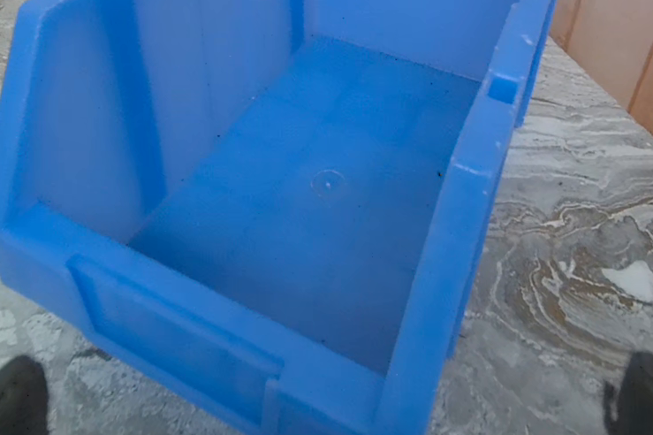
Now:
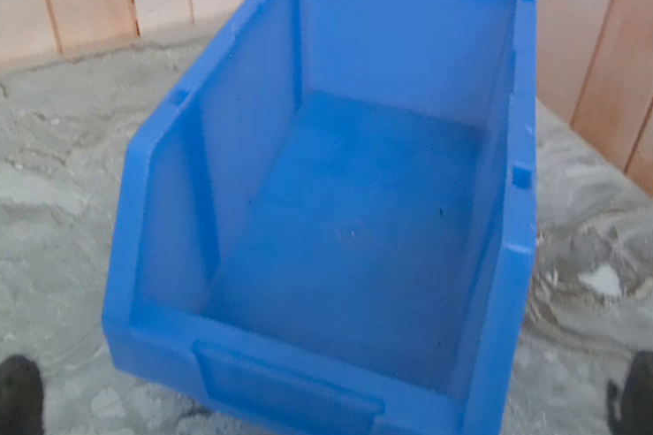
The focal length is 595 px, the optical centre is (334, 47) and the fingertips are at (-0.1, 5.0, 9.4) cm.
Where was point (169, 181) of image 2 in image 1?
[75, 60]
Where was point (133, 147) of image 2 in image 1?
[29, 10]
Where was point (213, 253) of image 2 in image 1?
[149, 178]
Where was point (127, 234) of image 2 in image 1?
[10, 112]
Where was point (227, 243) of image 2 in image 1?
[171, 173]
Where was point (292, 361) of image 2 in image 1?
[185, 297]
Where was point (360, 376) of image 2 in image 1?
[263, 327]
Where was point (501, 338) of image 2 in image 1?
[441, 289]
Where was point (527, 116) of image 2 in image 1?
[528, 26]
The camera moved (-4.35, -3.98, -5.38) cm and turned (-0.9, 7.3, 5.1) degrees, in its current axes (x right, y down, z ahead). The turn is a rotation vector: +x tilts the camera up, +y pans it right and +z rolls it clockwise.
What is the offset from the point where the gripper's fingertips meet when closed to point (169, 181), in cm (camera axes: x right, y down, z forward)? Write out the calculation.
In image 1: (75, 60)
Lens distortion: small
With the camera's turn undone = (75, 60) rotated by (0.9, -7.3, -5.1) degrees = (-19, 79)
Disparity in x = -19 - 169 = -188 px
Pixels from centre = -19 - 334 = -353 px
Depth = (focal length * move right - pixels from centre * move ahead) / disparity = (595 * (-4.35) - (-353) * (-5.38)) / (-188) = (-2588.25 - 1899.14) / (-188) = -4487.39 / (-188) = 23.9 cm
Right of the camera ≈ -6.6 cm
Down from the camera ≈ 5.0 cm
Offset = (right, down, depth) - fingertips = (-6.6, 5.0, 23.9) - (-0.1, 5.0, 9.4) = (-6.5, 0.0, 14.5) cm
Would the fingertips close on that exact spot? no
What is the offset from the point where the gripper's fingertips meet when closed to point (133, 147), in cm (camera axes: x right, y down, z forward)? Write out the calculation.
In image 1: (29, 10)
Lens distortion: small
With the camera's turn undone = (29, 10) rotated by (0.9, -7.3, -5.1) degrees = (-77, 30)
Disparity in x = -77 - 133 = -210 px
Pixels from centre = -77 - 334 = -411 px
Depth = (focal length * move right - pixels from centre * move ahead) / disparity = (595 * (-4.35) - (-411) * (-5.38)) / (-210) = (-2588.25 - 2211.18) / (-210) = -4799.43 / (-210) = 22.9 cm
Right of the camera ≈ -7.7 cm
Down from the camera ≈ 3.6 cm
Offset = (right, down, depth) - fingertips = (-7.7, 3.6, 22.9) - (-0.1, 5.0, 9.4) = (-7.6, -1.4, 13.5) cm
Would the fingertips close on that exact spot? no
